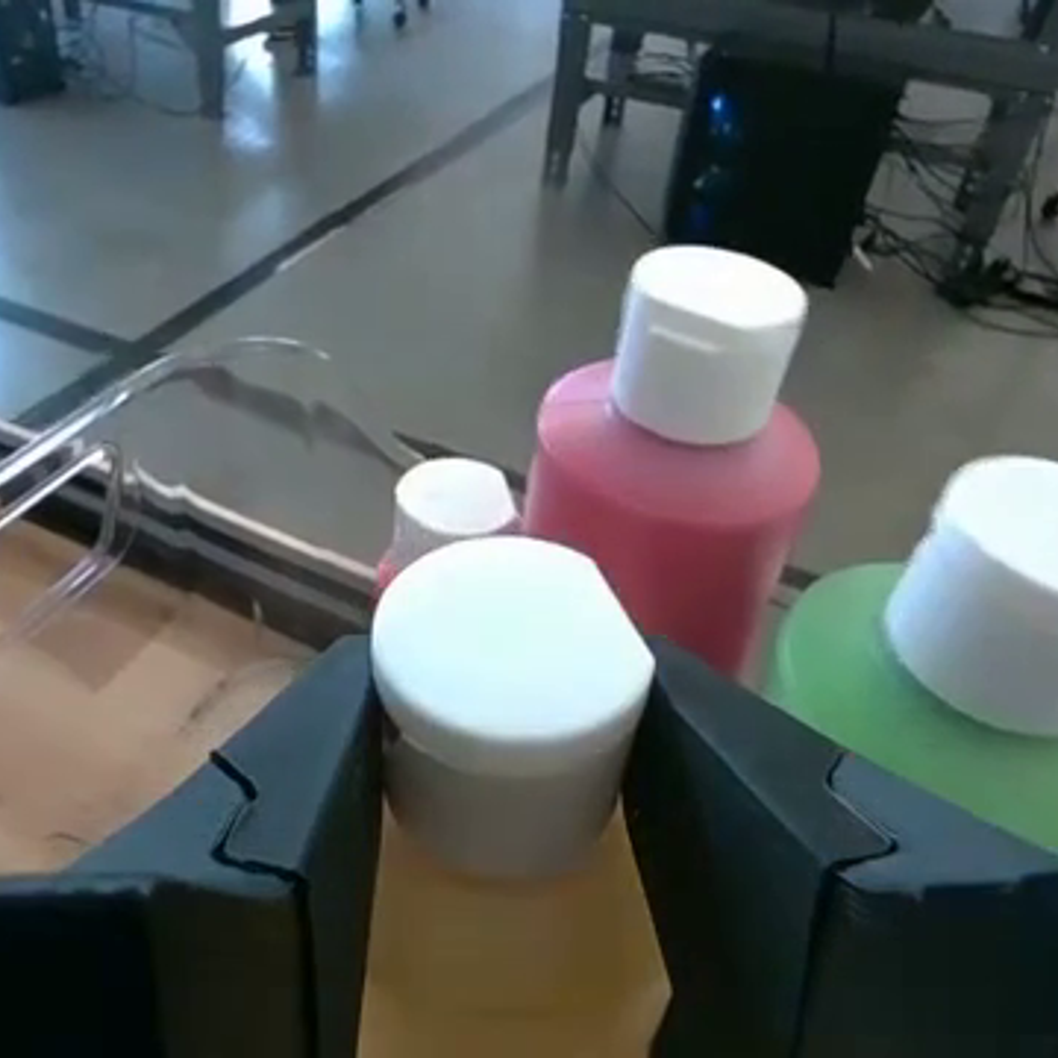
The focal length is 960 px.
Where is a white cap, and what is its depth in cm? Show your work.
Pixel: (715, 307)
Opposite edges: (670, 439), (731, 255)
Size in the image = √((731 − 670)² + (439 − 255)²) = 194 px
Actual size ≈ 3.1 cm
Depth = focal length × actual size / size in the image = 960 × 3.1 / 194 = 15.3 cm
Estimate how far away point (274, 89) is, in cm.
330.8
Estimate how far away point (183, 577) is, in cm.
32.3
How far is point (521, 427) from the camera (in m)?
1.857
